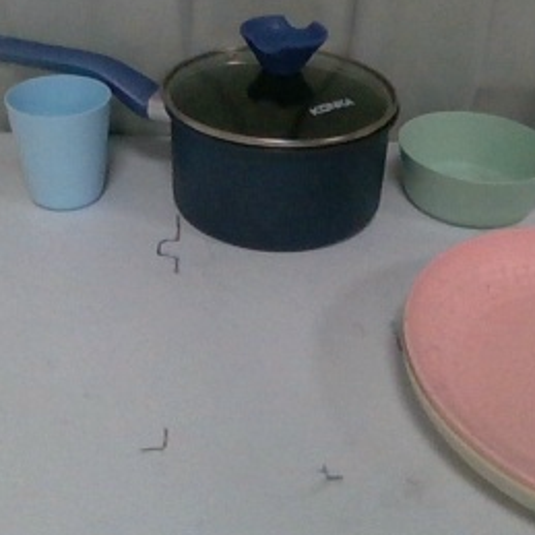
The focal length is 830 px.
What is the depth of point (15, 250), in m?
0.575
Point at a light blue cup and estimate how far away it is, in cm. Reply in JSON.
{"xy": [56, 112], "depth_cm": 62.9}
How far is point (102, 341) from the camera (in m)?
0.492
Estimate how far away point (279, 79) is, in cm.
60.0
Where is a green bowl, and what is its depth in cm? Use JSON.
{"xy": [474, 149], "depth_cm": 67.6}
